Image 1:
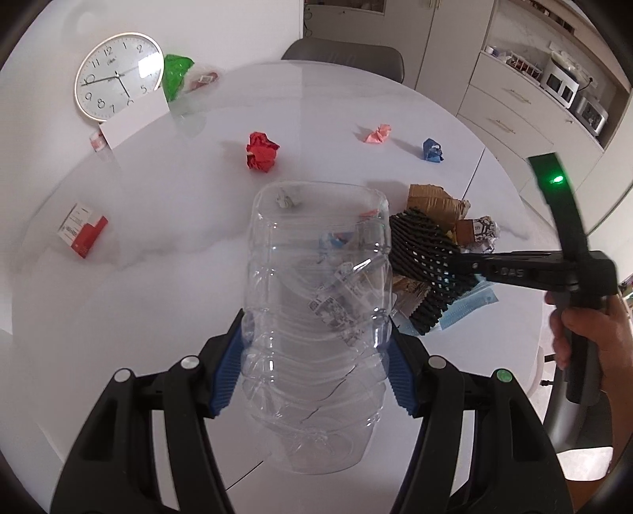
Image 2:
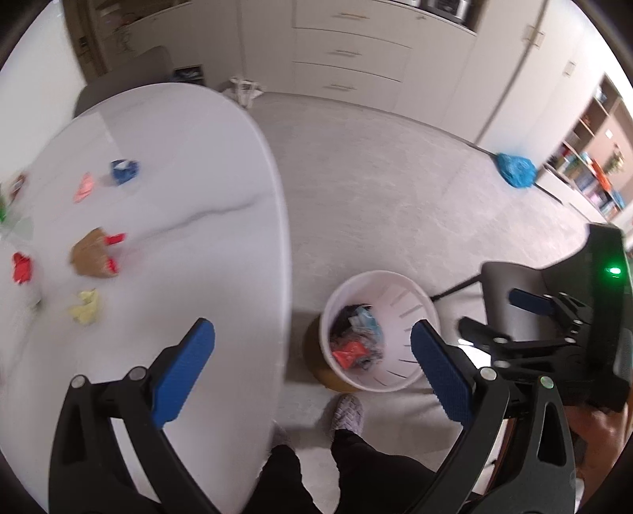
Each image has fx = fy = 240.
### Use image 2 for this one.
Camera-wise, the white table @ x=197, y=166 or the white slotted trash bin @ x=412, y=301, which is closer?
The white table

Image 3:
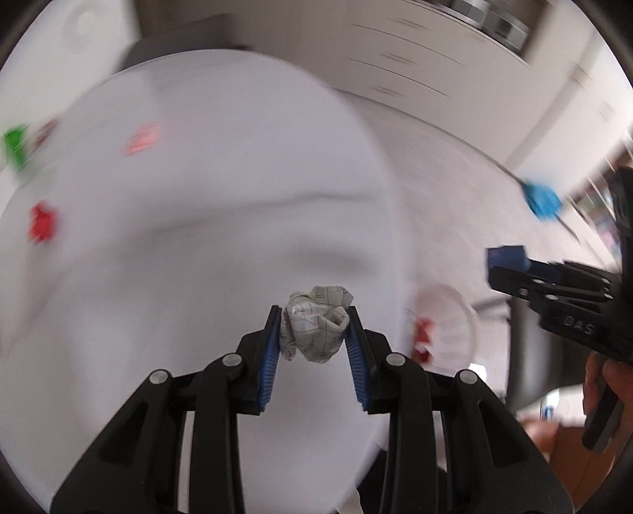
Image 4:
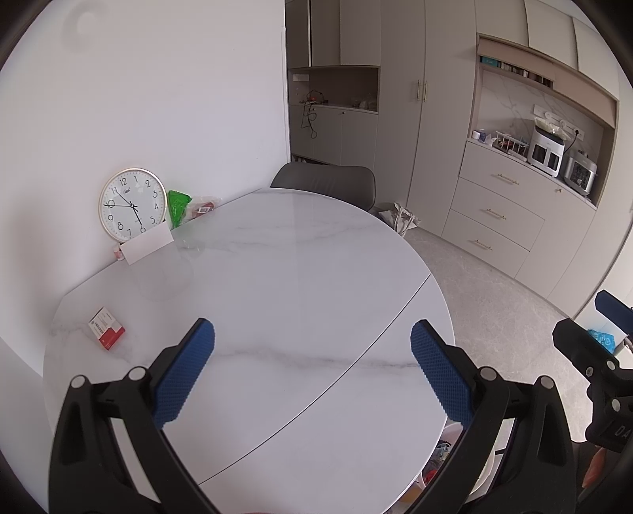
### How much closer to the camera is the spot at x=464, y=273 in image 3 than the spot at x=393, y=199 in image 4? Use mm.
1030mm

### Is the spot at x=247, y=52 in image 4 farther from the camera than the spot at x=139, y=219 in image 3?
Yes

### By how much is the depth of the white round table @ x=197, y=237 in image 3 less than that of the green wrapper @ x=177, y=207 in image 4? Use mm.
536mm

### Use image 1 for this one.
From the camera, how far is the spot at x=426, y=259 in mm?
222mm

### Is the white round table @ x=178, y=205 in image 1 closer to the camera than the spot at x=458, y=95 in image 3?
Yes

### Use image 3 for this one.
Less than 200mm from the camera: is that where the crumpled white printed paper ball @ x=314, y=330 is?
Yes

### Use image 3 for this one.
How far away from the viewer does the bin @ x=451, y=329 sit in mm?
518mm

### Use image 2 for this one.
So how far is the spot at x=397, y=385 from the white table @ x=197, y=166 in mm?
530mm

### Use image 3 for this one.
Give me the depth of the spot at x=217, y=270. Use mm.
230mm

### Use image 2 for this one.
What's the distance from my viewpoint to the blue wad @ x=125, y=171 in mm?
292mm

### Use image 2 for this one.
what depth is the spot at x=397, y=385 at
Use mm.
421mm

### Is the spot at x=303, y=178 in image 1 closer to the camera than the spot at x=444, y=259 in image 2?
Yes

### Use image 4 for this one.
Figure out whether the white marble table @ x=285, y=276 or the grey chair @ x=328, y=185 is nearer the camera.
The white marble table

